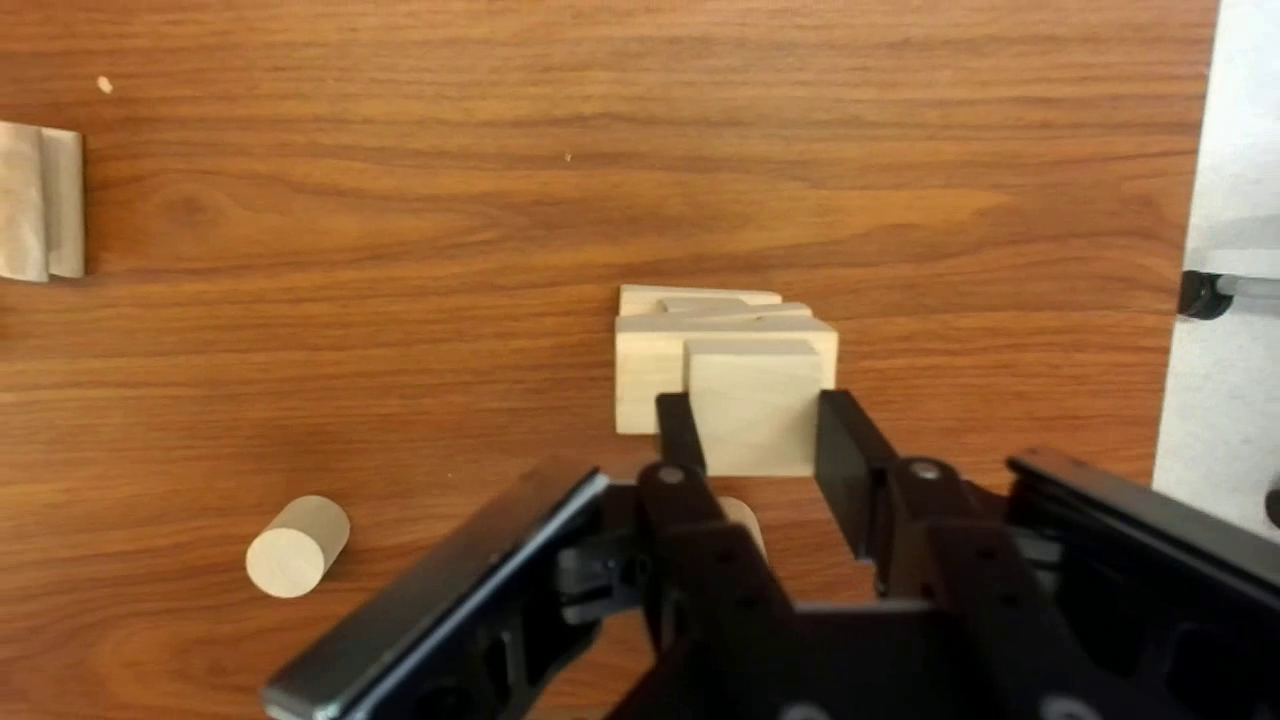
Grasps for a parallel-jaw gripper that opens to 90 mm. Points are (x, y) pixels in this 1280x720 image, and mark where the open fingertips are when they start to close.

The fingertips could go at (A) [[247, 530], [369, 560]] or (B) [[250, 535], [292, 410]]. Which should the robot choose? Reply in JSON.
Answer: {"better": "A", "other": "slips"}

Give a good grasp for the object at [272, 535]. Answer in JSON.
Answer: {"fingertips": [[260, 497], [358, 571]]}

